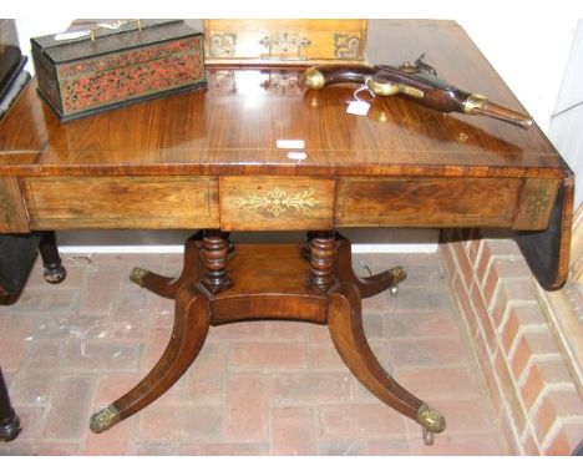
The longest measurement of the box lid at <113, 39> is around 0.28 m.
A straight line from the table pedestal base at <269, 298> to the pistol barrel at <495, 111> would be 0.66 m long.
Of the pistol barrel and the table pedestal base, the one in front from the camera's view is the pistol barrel.
